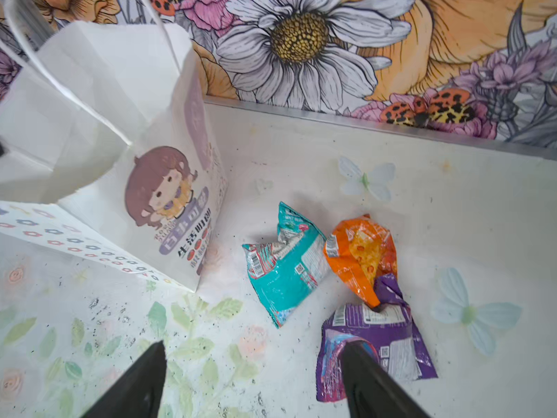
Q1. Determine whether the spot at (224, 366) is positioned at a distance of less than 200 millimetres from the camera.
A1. nope

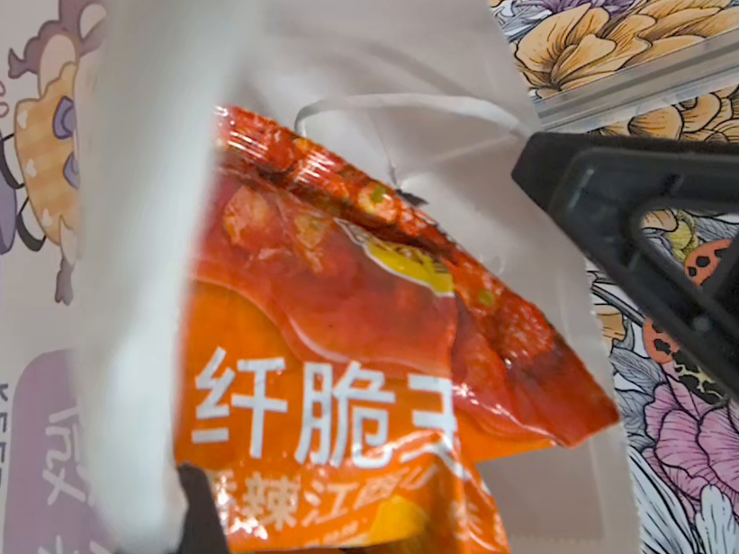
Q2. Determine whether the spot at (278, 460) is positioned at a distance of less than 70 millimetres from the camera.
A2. nope

